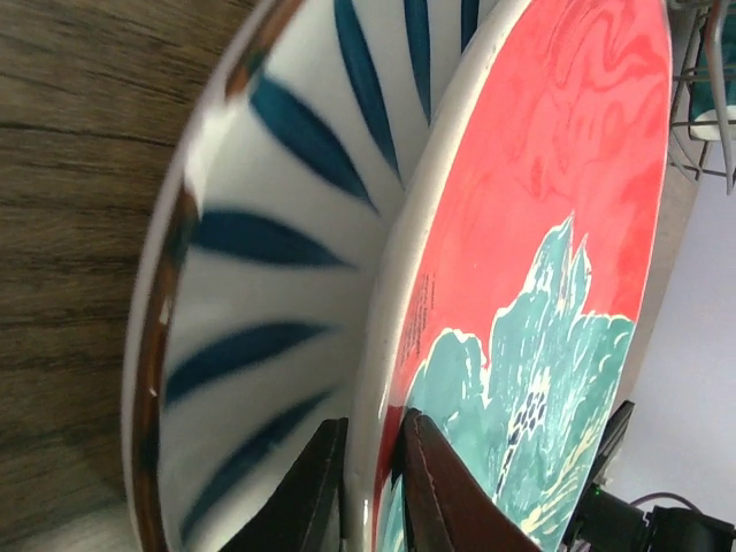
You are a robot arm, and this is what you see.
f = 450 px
Relative to the camera, the blue-striped underside @ column 265, row 289 sits at a depth of 9.4 cm.
Between the spot at column 70, row 156 and the spot at column 439, row 332, the more distant from the lens is the spot at column 439, row 332.
Between the spot at column 69, row 78 and the blue-striped underside @ column 265, row 289, the distance is 4.8 cm.
The estimated depth of the spot at column 32, row 292 from the camera is 6.4 cm.
The camera's distance to the spot at column 482, row 285 comes out to 14.2 cm.
